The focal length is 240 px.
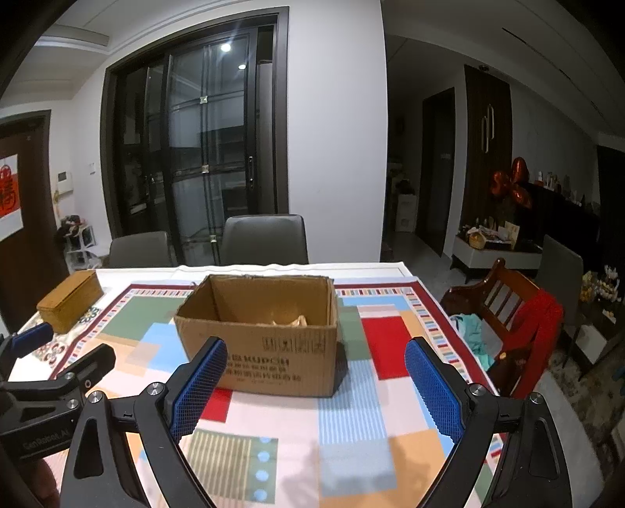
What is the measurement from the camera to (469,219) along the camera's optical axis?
2.171 m

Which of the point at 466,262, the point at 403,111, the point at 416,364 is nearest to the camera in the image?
the point at 416,364

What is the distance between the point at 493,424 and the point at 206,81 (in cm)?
188.3

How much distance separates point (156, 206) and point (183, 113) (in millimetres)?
761

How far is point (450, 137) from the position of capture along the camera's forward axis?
2.200 m

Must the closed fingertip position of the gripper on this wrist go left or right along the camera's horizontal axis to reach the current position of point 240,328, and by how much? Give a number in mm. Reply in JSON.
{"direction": "left", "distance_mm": 98}

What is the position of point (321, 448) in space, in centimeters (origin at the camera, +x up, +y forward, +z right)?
(-25.2, 27.0, 0.8)

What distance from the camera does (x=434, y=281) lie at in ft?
7.110

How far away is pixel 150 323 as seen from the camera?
1.647 feet

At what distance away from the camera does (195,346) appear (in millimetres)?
310

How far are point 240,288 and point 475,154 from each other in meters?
2.568

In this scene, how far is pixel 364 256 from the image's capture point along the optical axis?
159.1 centimetres

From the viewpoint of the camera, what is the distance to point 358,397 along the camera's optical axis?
1.155 ft

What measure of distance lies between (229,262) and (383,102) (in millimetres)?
1240

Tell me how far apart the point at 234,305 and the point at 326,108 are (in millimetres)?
1251

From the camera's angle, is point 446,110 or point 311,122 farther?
point 446,110

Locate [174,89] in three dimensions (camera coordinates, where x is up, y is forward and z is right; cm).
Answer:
(127.9, 113.0, -101.4)

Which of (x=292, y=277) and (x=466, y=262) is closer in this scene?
(x=292, y=277)

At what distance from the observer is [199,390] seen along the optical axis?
0.252 ft

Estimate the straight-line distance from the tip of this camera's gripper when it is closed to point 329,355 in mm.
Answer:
193

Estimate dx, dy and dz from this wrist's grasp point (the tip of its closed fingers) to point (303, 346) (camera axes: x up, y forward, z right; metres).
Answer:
(-0.063, 0.169, -0.017)

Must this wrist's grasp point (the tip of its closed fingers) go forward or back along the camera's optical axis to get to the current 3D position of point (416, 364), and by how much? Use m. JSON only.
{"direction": "back", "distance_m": 0.033}

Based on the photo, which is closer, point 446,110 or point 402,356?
point 402,356

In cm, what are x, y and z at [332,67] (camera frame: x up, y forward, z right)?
(118.4, 104.2, 9.4)

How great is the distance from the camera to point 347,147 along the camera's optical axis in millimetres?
1277

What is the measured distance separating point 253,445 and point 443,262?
2826 mm

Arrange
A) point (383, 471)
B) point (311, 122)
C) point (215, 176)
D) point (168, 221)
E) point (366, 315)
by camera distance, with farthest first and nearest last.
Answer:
point (168, 221), point (215, 176), point (311, 122), point (366, 315), point (383, 471)
